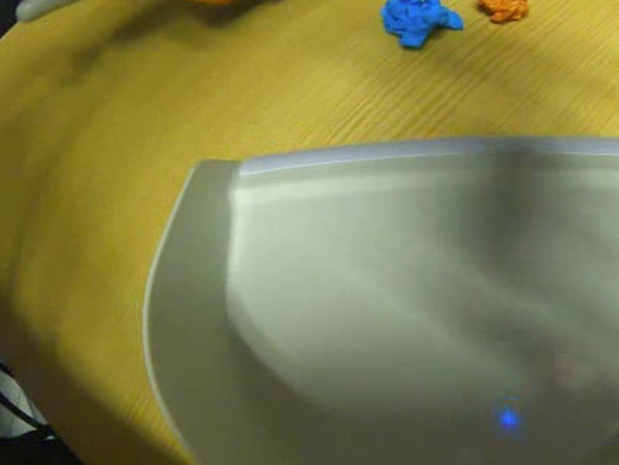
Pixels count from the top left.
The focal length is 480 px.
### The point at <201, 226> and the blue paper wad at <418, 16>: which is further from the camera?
blue paper wad at <418, 16>

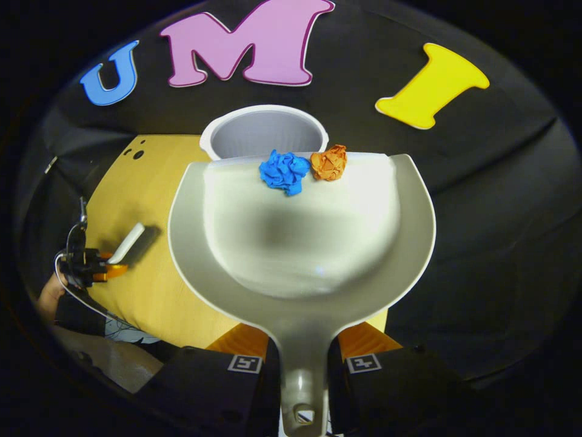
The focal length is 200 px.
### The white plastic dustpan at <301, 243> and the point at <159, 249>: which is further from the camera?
point at <159, 249>

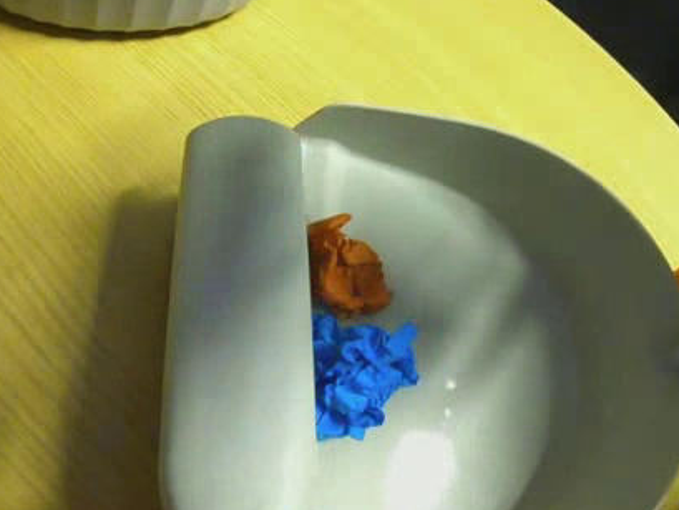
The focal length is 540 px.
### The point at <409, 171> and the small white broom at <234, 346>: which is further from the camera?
point at <409, 171>

